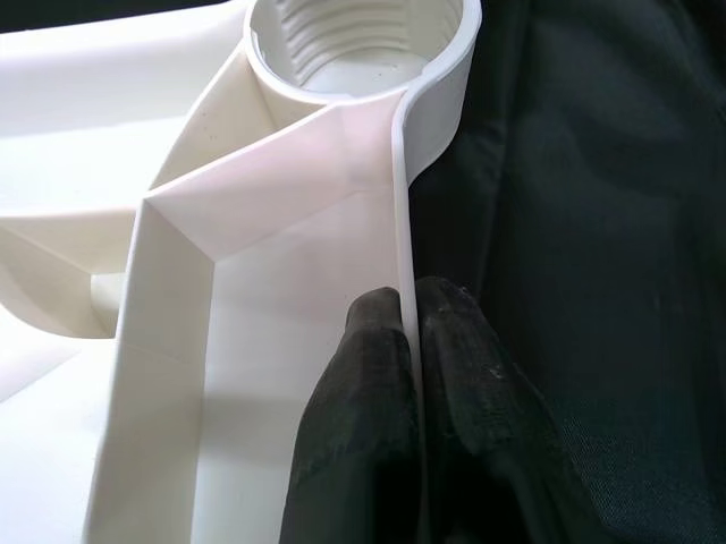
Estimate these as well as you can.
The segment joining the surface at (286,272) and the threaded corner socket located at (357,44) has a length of 8 centimetres.
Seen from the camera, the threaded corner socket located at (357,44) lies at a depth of 16 centimetres.
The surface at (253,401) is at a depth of 12 centimetres.
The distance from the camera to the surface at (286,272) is 13 centimetres.
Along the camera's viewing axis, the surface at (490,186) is 14 centimetres out.
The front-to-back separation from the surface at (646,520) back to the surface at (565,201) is 4 centimetres.
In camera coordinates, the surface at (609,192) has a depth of 13 centimetres.
